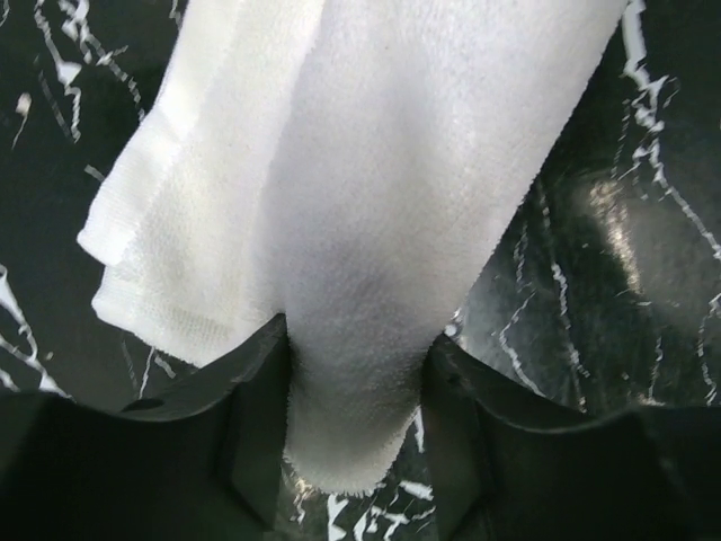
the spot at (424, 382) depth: 113 mm
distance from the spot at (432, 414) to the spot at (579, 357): 88 mm
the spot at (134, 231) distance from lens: 136 mm
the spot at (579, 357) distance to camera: 165 mm
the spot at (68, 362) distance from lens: 171 mm
